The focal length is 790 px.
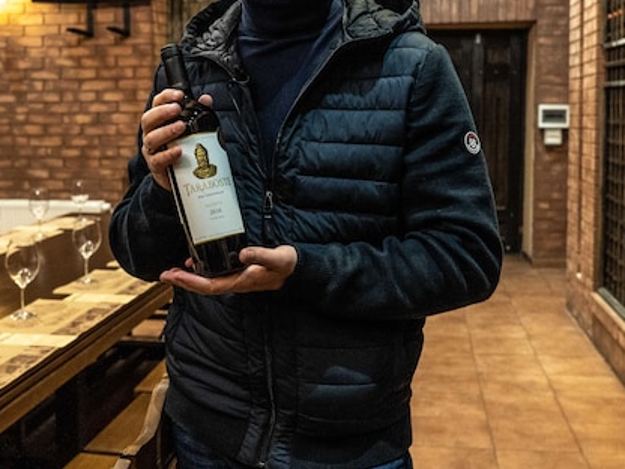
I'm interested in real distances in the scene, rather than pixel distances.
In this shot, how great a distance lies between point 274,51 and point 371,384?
51 cm

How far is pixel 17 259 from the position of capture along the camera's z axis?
2.28 meters

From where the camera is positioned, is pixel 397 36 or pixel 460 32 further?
pixel 460 32

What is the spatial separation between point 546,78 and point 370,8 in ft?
19.4

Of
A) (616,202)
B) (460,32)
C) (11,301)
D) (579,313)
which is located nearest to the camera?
(11,301)

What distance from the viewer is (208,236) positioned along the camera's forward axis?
1.05m

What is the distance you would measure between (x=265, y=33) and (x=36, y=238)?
9.17ft

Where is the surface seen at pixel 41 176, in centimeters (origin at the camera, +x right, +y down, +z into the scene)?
(-209, -45, 598)

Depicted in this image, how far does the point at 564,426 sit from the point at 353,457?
2.67 m

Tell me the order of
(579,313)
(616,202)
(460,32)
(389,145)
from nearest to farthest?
(389,145)
(616,202)
(579,313)
(460,32)

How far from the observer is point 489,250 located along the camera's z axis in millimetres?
1108

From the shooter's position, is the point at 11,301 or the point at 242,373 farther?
the point at 11,301

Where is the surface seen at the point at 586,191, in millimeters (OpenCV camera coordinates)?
(1634, -263, 4734)

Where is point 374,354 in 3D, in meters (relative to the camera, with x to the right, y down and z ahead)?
(0.09, 0.16, 1.12)

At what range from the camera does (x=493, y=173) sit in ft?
24.2

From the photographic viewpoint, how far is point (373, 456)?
1143mm

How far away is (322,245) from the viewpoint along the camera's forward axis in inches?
42.3

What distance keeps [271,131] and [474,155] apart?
30 centimetres

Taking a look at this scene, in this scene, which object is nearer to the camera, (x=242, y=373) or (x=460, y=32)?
(x=242, y=373)

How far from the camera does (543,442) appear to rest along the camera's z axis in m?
3.37

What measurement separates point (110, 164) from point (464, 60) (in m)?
3.35

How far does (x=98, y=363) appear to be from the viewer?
336 cm

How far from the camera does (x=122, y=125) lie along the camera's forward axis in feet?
19.2
